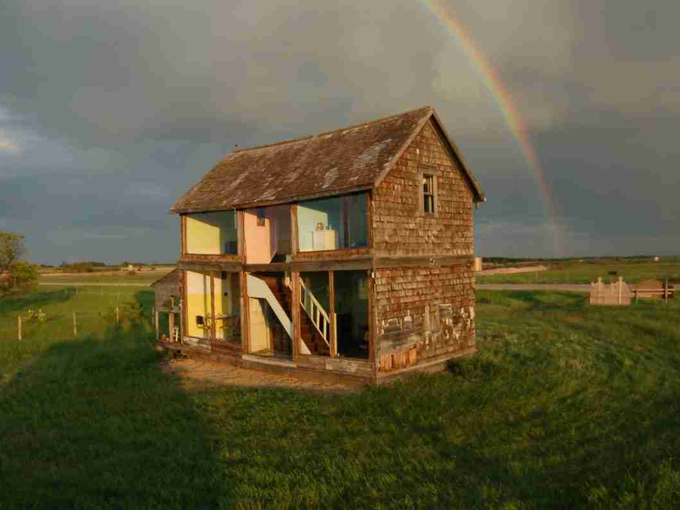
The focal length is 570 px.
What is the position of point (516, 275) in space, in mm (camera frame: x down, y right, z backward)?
(2630, 23034, -75333)

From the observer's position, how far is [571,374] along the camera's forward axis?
15.5 metres

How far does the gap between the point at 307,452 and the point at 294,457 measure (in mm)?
427

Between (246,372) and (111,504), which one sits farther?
(246,372)

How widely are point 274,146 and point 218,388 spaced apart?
31.4 ft

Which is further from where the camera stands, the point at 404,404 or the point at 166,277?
the point at 166,277

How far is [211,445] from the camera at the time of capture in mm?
10210

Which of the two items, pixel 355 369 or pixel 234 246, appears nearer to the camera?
pixel 355 369

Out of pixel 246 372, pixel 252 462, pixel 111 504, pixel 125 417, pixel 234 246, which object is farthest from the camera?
pixel 234 246

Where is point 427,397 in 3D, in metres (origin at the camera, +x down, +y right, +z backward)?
(3.28, 2.01, -13.22)

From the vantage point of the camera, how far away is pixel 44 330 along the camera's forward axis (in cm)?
2809

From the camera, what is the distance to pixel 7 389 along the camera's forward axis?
1512 cm

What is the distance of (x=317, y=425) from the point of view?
11406 mm

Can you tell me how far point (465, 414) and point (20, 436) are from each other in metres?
8.86

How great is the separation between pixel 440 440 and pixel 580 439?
2.41 m

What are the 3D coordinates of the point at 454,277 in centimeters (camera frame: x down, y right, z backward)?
(72, 365, -1826)

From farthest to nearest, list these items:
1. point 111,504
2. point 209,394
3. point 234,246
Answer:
point 234,246, point 209,394, point 111,504

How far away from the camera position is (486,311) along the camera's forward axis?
3307 centimetres

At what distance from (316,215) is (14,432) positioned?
9850 mm

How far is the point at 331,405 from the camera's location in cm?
1313

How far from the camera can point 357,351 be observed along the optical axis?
61.4 ft

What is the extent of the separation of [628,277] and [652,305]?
33.0m

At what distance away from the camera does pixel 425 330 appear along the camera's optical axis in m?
16.8
